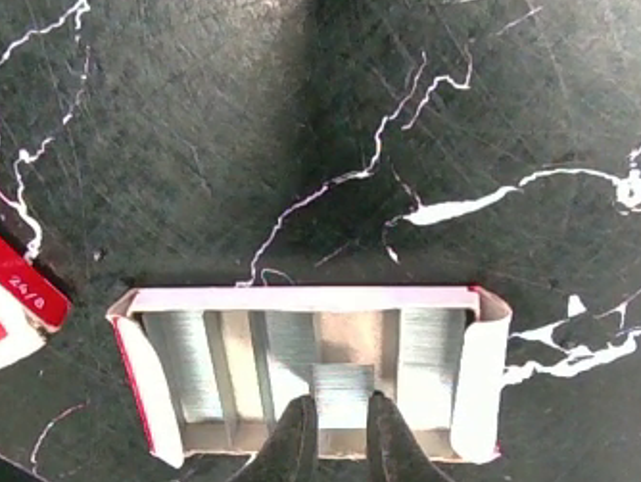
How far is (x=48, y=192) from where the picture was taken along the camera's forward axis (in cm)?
14.4

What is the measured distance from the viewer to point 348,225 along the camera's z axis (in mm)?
140

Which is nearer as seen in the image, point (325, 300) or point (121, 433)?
point (325, 300)

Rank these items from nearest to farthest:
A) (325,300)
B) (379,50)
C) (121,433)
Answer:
1. (379,50)
2. (325,300)
3. (121,433)

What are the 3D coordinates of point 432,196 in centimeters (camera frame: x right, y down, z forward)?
(2.0, -0.8, 13.5)

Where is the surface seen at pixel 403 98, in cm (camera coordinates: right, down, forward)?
(1.4, -2.3, 12.7)

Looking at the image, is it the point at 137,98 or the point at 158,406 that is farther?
the point at 158,406

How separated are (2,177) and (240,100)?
1.92 inches

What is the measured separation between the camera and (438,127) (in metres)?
0.128

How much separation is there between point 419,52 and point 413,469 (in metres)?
0.065

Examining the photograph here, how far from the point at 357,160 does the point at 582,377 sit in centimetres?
6.6

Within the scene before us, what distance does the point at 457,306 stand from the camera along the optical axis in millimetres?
139

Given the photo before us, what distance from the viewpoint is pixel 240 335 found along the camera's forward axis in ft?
0.504

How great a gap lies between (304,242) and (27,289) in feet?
0.180

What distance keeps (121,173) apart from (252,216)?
25mm

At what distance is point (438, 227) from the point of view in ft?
0.453

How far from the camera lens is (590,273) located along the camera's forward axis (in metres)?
0.139

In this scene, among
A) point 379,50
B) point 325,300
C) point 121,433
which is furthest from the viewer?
point 121,433

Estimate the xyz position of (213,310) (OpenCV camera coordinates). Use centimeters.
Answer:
(-2.1, 1.4, 15.0)

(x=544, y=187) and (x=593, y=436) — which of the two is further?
(x=593, y=436)

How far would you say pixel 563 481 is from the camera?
0.167 metres

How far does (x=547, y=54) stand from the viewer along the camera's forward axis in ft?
0.394
